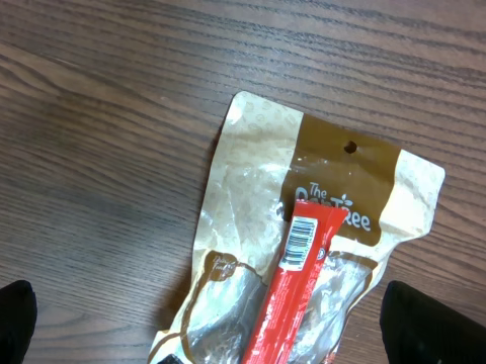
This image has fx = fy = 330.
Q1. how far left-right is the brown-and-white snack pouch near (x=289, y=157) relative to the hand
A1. Right by 5.2 centimetres

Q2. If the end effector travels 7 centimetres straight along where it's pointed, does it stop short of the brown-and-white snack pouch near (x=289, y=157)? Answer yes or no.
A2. Yes

